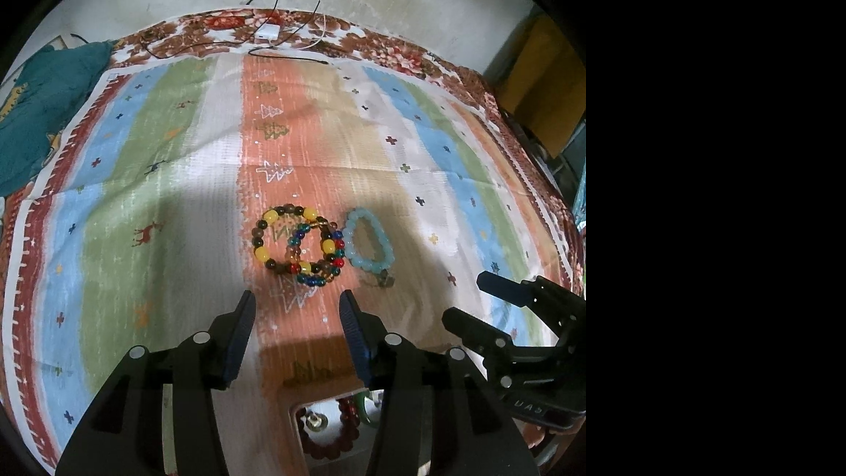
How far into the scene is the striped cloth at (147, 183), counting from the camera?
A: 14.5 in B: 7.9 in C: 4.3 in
B
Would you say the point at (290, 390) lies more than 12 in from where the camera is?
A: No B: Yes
A
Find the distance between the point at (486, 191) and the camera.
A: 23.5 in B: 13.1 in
B
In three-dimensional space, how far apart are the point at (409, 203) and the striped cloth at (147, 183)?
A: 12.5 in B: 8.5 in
A
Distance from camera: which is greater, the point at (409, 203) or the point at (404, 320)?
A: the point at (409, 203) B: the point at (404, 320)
A
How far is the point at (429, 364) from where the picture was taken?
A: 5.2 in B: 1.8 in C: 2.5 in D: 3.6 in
C
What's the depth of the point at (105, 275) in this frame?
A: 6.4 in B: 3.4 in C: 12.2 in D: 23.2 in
A
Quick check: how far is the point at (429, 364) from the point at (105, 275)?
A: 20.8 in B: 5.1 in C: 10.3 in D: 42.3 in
C
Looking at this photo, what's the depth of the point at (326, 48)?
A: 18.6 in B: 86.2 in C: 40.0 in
A
